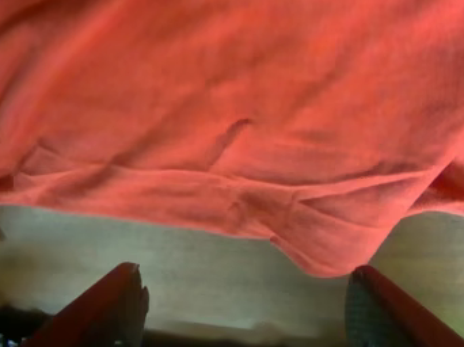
the fabric at (289, 64) in-plane fingertip correction: 2 centimeters to the right; 1 centimeter up
the fabric at (289, 64) forward separation from the fingertips along the tool axis: 13 centimeters
